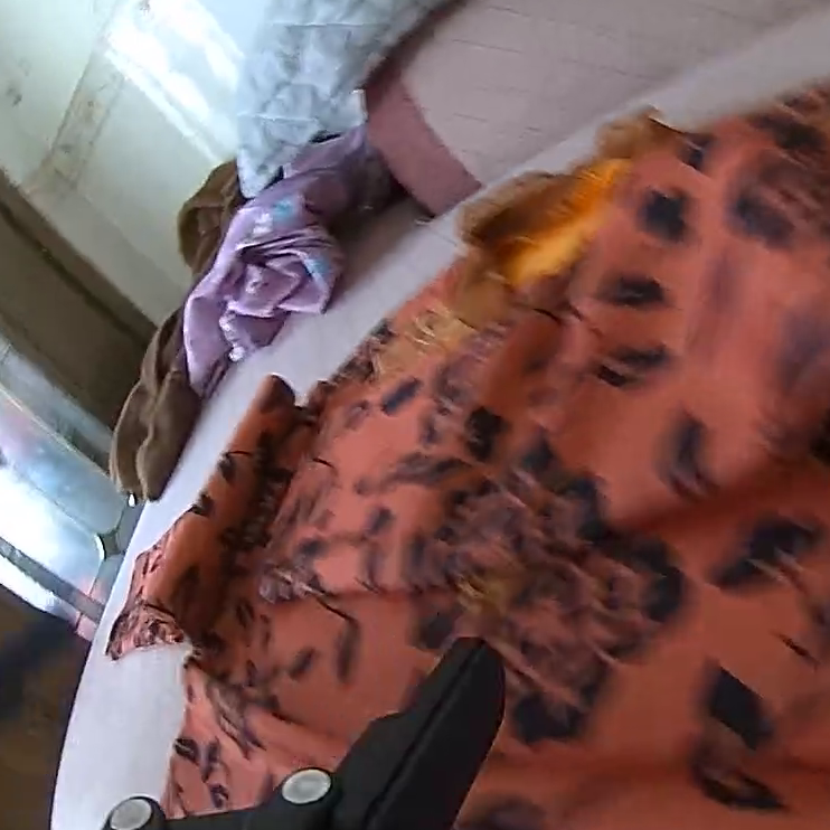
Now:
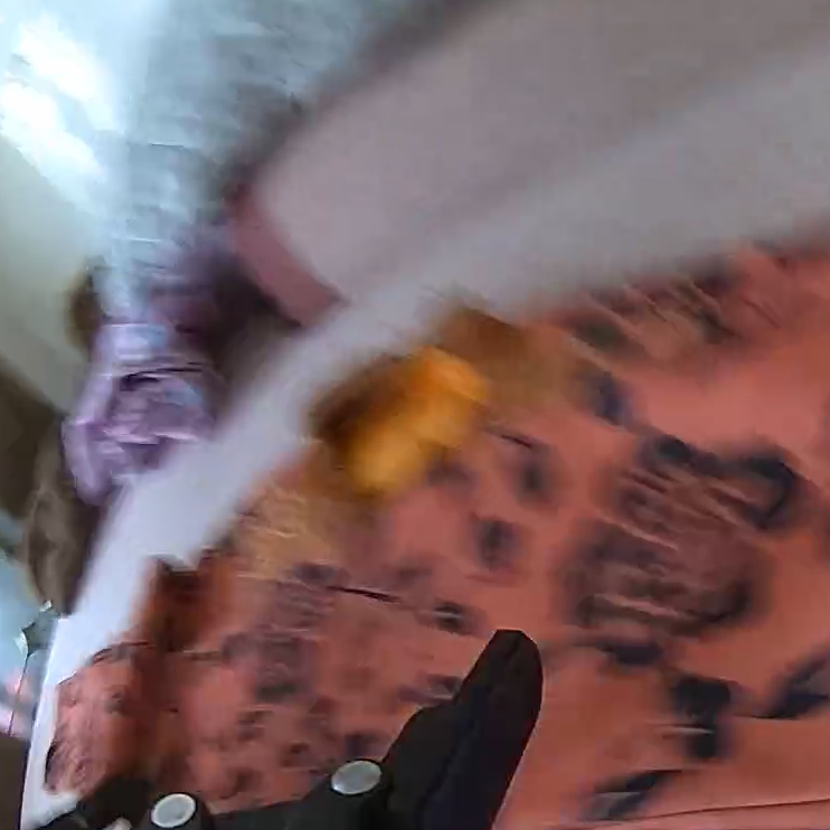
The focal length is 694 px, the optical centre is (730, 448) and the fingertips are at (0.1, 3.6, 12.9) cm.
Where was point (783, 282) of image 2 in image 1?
out of view
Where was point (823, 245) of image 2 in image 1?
out of view
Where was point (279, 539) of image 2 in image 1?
[417, 348]
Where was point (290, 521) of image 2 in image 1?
[431, 330]
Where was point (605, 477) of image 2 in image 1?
[787, 229]
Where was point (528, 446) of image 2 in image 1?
[706, 221]
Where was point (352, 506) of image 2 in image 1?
[506, 298]
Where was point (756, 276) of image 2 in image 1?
out of view
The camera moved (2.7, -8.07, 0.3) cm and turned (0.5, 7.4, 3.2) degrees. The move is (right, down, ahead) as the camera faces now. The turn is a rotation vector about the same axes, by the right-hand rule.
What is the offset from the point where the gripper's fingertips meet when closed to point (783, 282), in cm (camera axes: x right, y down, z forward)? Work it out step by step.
In image 1: out of view, so can't triangulate
Depth by eye ≈ 21.0 cm
Right of the camera ≈ 1.6 cm
Down from the camera ≈ -5.2 cm
Offset = (right, down, depth) - fingertips = (1.6, -5.2, 21.0) - (0.1, 3.6, 12.9) = (1.5, -8.8, 8.1) cm
Between the fingers? no
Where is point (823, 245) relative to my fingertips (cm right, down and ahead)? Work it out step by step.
In image 1: out of view, so can't triangulate
Depth by eye ≈ 20.9 cm
Right of the camera ≈ 2.9 cm
Down from the camera ≈ -6.4 cm
Offset = (right, down, depth) - fingertips = (2.9, -6.4, 20.9) - (0.1, 3.6, 12.9) = (2.8, -10.0, 8.0) cm
Between the fingers? no
